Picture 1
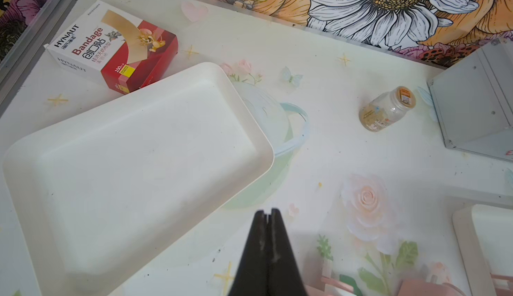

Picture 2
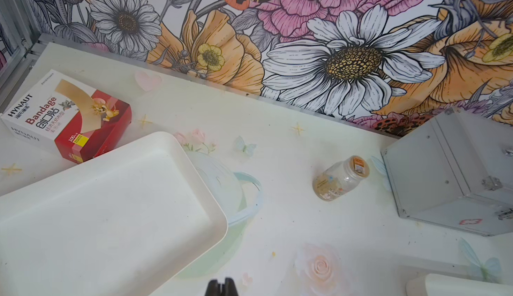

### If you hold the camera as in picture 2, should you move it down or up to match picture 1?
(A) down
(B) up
A

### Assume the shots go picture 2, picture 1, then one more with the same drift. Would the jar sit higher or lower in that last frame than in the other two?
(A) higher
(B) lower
A

